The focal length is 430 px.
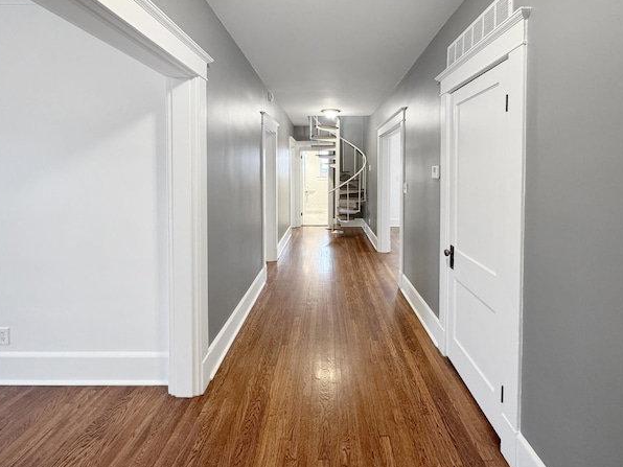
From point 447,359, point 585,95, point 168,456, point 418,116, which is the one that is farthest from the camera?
point 418,116

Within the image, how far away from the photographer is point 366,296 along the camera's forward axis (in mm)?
4793

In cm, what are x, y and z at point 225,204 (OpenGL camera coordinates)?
(-66, 22, -329)

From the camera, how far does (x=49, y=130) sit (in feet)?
8.66

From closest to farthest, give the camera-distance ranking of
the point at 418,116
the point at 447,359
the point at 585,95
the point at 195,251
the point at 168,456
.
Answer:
the point at 585,95
the point at 168,456
the point at 195,251
the point at 447,359
the point at 418,116

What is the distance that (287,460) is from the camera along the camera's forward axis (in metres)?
1.99

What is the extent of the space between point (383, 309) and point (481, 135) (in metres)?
2.31

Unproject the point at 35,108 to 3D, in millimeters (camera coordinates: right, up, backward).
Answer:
(-1671, 757, -2642)

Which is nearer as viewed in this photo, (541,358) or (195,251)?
(541,358)

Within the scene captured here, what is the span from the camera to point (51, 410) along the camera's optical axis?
2.41 meters

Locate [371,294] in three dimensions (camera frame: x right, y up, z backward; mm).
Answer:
(685, -691, -4871)

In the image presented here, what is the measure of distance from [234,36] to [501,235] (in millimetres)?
2612

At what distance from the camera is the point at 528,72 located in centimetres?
178

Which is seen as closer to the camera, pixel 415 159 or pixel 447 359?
pixel 447 359

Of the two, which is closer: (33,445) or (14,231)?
(33,445)

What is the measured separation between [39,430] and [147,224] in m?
1.22

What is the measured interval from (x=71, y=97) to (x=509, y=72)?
8.04 feet

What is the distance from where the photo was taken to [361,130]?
972 cm

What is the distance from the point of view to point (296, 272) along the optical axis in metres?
6.00

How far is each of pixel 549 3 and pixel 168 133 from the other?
1920 millimetres

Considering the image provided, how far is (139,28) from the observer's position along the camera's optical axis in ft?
5.85

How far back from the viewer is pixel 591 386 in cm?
135

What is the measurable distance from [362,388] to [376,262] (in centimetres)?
399
